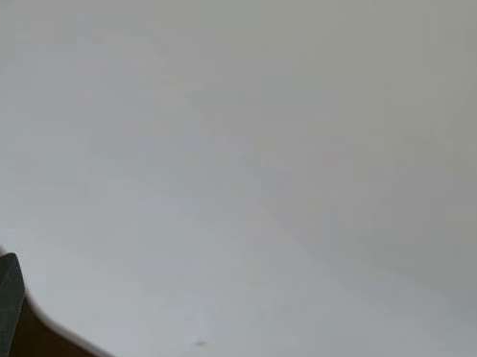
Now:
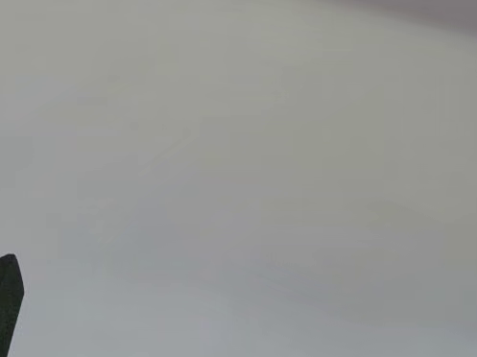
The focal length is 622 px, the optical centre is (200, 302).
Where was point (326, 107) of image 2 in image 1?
[420, 34]
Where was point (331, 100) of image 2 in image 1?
[428, 26]
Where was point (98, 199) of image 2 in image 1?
[167, 84]
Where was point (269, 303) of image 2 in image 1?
[293, 232]
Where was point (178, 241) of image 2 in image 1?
[230, 148]
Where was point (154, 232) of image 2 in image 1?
[210, 133]
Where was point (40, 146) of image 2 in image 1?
[126, 10]
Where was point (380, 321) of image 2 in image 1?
[387, 274]
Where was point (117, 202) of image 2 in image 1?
[184, 93]
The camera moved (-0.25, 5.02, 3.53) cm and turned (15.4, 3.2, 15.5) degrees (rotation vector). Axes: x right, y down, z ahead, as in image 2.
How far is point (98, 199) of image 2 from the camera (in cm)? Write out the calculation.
Match in image 1: (167, 84)
Lens distortion: small
With the camera's turn undone = (167, 84) rotated by (-15.4, -3.2, -15.5) degrees = (102, 277)
Shift in y = 277 - 199 = 78 px
Pixels from centre = 277 - 302 = -25 px
Depth = (focal length · move down - pixels from centre · move ahead) / shift = (622 · 5.02 - (-25) · 3.53) / 78 = (3122.44 - (-88.25)) / 78 = 3210.69 / 78 = 41.2 cm
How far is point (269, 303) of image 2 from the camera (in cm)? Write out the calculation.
Match in image 1: (293, 232)
Lens distortion: small
With the camera's turn undone = (293, 232) rotated by (-15.4, -3.2, -15.5) degrees = (259, 381)
Shift in y = 381 - 303 = 78 px
Pixels from centre = 381 - 302 = 79 px
Depth = (focal length · move down - pixels from centre · move ahead) / shift = (622 · 5.02 - 79 · 3.53) / 78 = (3122.44 - 278.87) / 78 = 2843.57 / 78 = 36.5 cm
